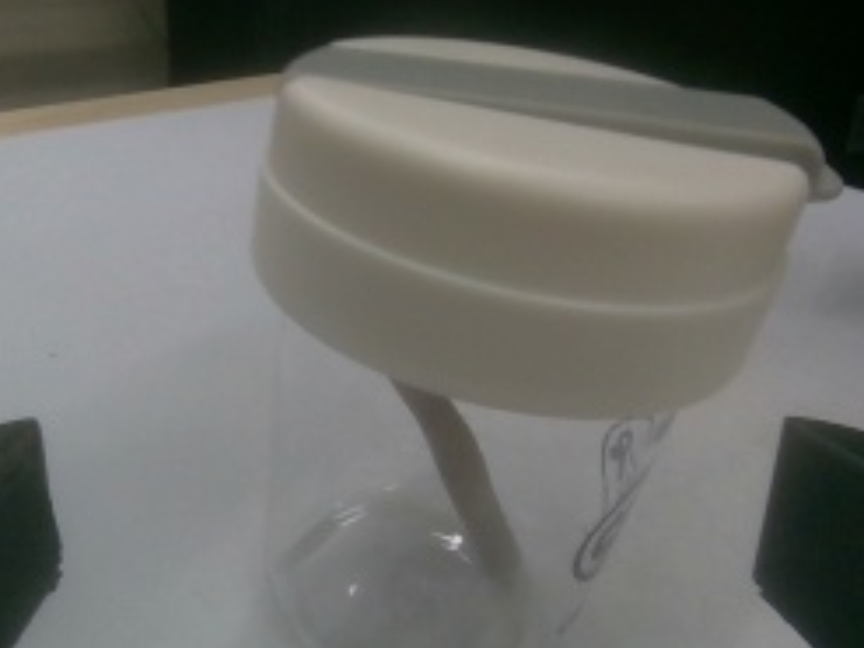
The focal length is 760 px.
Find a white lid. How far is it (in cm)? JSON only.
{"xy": [526, 257], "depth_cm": 9.0}
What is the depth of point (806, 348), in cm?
31.2
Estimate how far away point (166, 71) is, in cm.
178.3
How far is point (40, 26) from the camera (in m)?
1.511
